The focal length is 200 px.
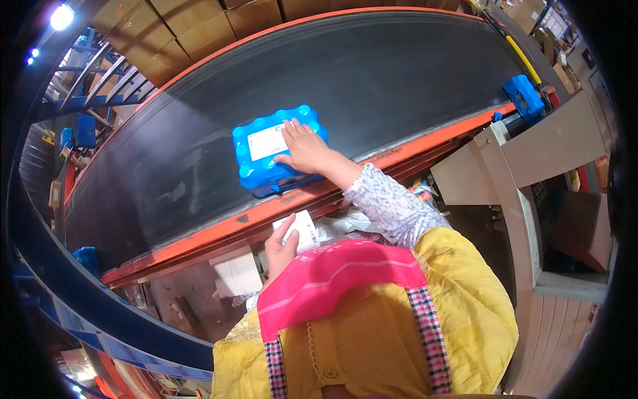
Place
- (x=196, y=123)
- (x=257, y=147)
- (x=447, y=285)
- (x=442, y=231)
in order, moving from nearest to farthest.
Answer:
(x=447, y=285) → (x=442, y=231) → (x=257, y=147) → (x=196, y=123)

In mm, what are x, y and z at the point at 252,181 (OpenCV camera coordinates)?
(-155, -26, 504)

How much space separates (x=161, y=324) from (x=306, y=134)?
2.411 feet

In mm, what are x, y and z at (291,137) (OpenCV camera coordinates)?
(-50, -124, 457)

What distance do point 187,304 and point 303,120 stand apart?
5.951 ft

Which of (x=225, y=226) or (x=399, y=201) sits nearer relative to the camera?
(x=399, y=201)

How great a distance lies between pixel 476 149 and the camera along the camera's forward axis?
75.9 centimetres

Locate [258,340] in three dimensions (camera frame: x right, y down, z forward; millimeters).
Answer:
(-73, 199, 211)

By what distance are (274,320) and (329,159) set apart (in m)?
0.305

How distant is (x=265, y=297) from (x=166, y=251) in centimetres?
60.5

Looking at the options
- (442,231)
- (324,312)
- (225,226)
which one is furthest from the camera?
(225,226)

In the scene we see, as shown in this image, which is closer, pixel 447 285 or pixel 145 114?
pixel 447 285

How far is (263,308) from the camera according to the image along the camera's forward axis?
0.851ft

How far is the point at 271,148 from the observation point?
484mm

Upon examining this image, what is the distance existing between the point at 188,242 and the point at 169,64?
0.914 metres

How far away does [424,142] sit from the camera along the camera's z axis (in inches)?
24.92

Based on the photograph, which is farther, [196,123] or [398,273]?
[196,123]

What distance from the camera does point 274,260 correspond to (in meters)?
0.369

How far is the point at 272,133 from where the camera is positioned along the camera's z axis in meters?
0.495

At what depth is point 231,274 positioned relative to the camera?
125.1cm

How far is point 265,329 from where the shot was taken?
22.0 centimetres

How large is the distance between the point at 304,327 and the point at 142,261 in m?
0.861

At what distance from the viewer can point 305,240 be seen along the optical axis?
16.63 inches
